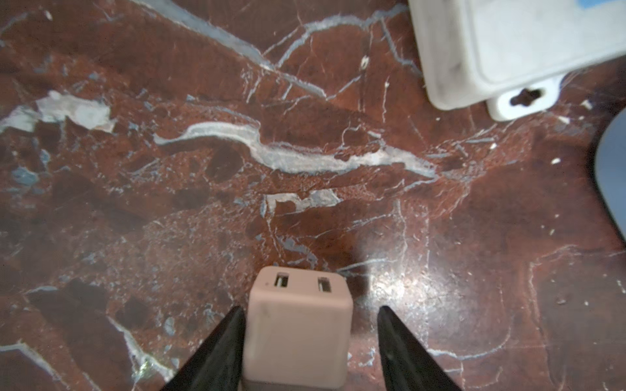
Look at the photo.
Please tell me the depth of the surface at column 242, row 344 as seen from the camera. around 83mm
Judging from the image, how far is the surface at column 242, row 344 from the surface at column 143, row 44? around 121mm
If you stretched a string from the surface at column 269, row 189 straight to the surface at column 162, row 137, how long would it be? around 52mm
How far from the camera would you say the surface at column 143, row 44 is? around 93mm
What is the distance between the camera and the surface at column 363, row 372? around 113mm
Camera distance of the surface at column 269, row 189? around 101mm
